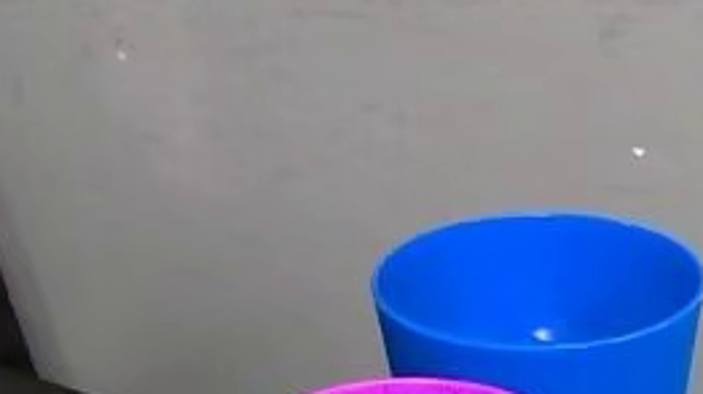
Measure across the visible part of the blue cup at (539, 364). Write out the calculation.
Actual size ≈ 5.8 cm
Endpoints: (385, 338), (686, 390)
Size in the image = sqrt((686 - 385)^2 + (390 - 338)^2) = 305 px
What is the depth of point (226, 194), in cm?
80.8
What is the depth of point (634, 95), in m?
0.59
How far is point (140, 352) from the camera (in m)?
0.95
